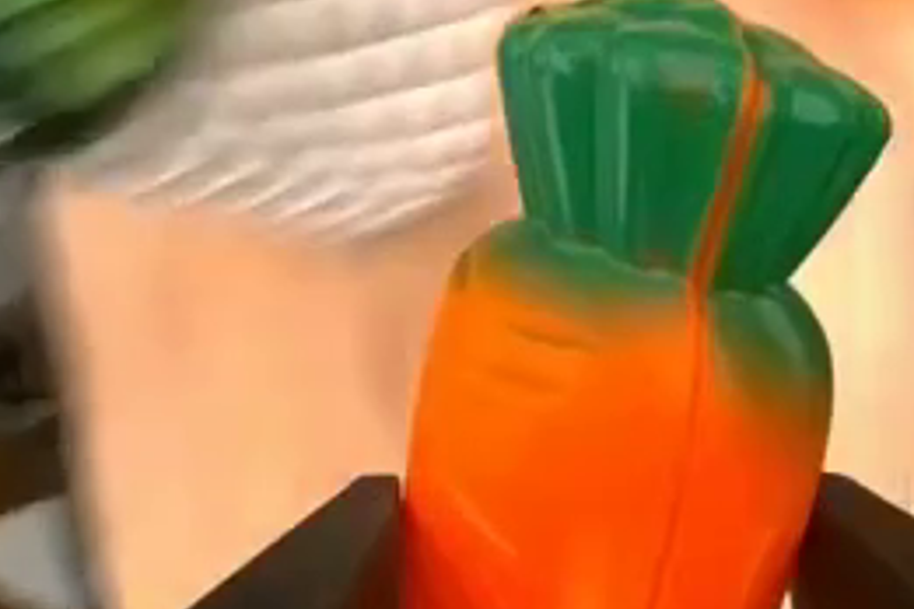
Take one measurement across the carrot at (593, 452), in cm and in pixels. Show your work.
Physical span ~ 3.2 cm
Edge pixels: (414, 416), (809, 496)
Span in the image = sqrt((809 - 414)**2 + (496 - 416)**2) = 403 px
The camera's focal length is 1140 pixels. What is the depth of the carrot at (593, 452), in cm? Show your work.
Distance from the camera = focal length * physical span / span in the image = 1140 * 3.2 / 403 = 9.1 cm
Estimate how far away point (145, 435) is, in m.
0.45
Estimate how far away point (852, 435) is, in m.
0.30
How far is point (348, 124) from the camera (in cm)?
29.9
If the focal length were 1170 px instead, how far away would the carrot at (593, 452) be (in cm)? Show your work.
Distance from the camera = focal length * physical span / span in the image = 1170 * 3.2 / 403 = 9.3 cm
